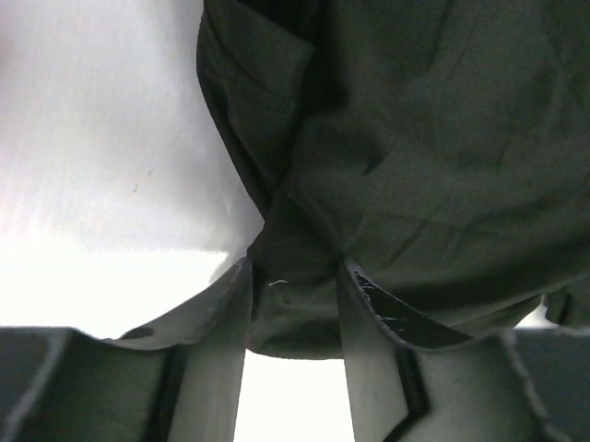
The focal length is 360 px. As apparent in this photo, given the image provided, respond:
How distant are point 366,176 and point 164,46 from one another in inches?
3.10

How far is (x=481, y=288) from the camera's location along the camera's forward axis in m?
0.173

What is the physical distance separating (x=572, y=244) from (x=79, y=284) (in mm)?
221

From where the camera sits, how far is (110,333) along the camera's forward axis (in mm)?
150

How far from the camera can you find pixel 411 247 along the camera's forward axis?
15.3 cm

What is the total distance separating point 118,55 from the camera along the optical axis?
0.110 metres

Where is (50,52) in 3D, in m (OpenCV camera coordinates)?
(-0.072, -0.049, 0.104)

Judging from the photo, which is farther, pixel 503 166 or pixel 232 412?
pixel 503 166

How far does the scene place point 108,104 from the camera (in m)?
0.114

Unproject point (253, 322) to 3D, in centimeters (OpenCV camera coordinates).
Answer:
(-1.8, 4.4, 15.3)

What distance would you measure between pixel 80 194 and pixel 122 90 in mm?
39

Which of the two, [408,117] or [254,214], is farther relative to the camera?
[254,214]

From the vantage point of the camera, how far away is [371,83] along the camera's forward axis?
0.381 ft

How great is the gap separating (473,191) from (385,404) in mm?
113

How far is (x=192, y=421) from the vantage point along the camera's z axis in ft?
0.220

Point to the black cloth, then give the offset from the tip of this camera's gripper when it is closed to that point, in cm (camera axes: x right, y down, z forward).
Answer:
(433, 138), offset (5.4, -4.8, -1.5)

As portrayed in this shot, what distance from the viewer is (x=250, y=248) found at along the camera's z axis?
0.144m

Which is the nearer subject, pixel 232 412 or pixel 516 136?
pixel 232 412
